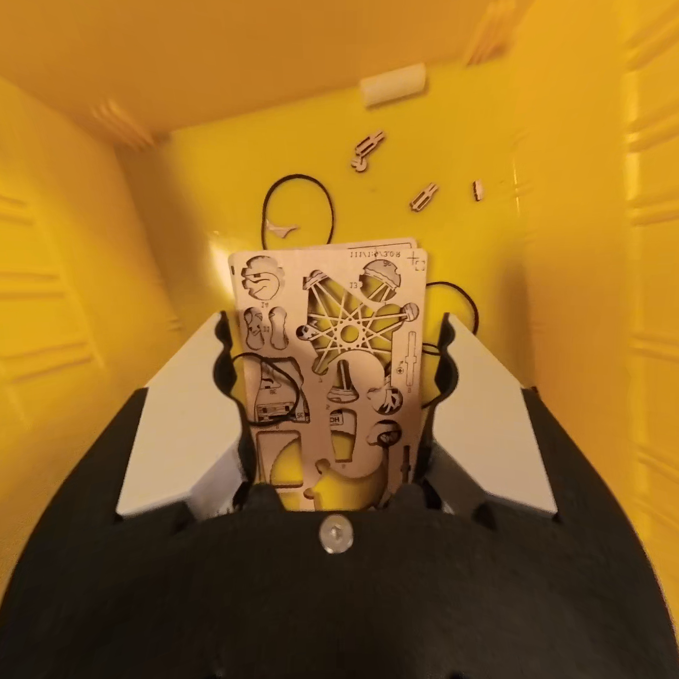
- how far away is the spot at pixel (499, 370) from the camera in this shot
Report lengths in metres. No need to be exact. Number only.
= 0.09
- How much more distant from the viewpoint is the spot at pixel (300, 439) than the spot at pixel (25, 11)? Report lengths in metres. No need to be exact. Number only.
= 0.08
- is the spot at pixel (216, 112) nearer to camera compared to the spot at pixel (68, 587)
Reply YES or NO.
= NO
